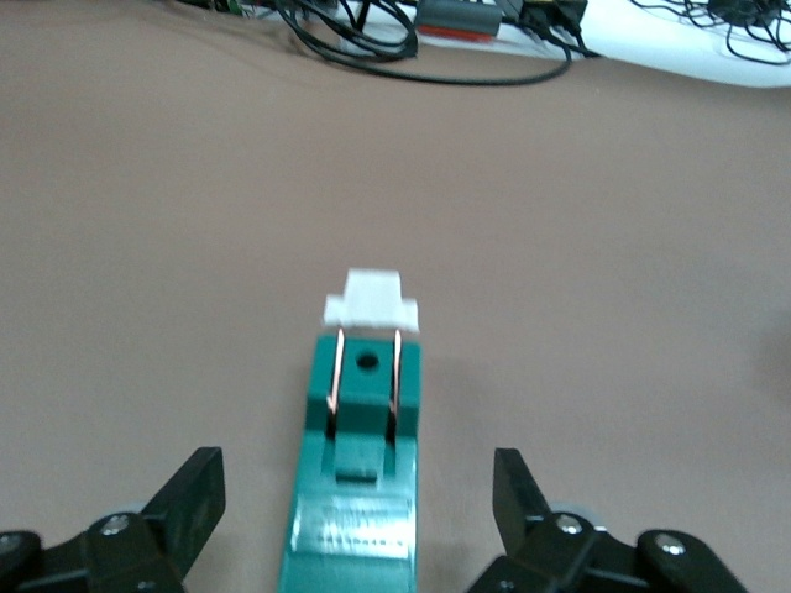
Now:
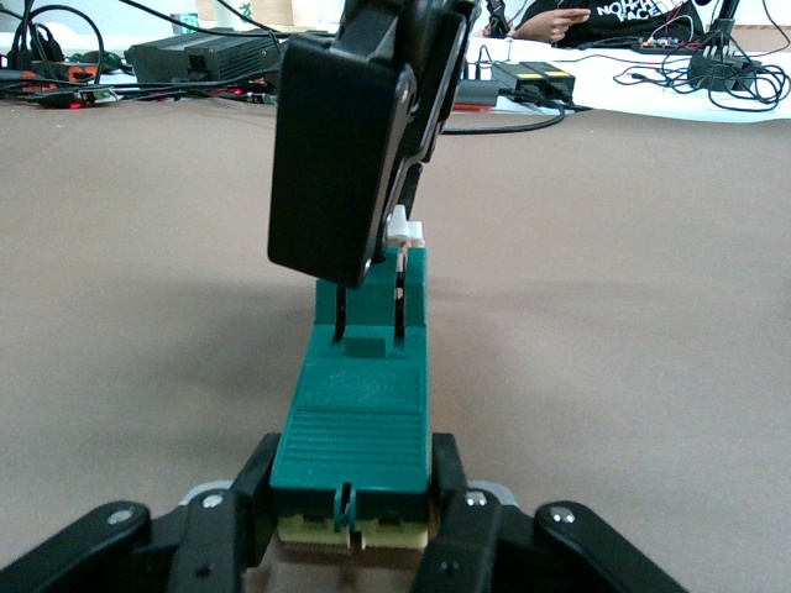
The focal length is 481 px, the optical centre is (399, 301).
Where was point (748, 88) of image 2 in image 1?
[767, 26]
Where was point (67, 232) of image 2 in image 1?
[11, 224]
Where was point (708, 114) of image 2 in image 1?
[722, 67]
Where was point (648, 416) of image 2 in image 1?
[615, 510]
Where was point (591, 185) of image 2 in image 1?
[590, 180]
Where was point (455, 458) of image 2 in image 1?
on the gripper
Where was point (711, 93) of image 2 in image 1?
[730, 31]
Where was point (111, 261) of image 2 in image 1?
[69, 274]
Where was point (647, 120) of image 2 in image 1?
[657, 76]
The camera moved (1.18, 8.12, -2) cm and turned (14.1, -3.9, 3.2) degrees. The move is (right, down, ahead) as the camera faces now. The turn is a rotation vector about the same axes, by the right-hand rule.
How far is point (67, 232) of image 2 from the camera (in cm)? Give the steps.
Same point in image 1: (11, 224)
Lens distortion: small
With the camera's turn undone = (11, 224) rotated by (-14.1, 3.9, -3.2) degrees = (63, 364)
Disparity in y = 364 - 232 = 132 px
Pixels from centre = 364 - 301 = 63 px
Depth = (focal length * move down - pixels from centre * move ahead) / disparity = (481 * 8.12 - 63 * (-2)) / 132 = (3905.72 - (-126)) / 132 = 4031.72 / 132 = 30.5 cm
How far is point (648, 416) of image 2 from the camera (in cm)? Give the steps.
Same point in image 1: (615, 510)
Lens distortion: small
With the camera's turn undone = (615, 510) rotated by (-14.1, 3.9, -3.2) degrees = (712, 666)
Disparity in y = 666 - 416 = 250 px
Pixels from centre = 666 - 301 = 365 px
Depth = (focal length * move down - pixels from centre * move ahead) / disparity = (481 * 8.12 - 365 * (-2)) / 250 = (3905.72 - (-730)) / 250 = 4635.72 / 250 = 18.5 cm
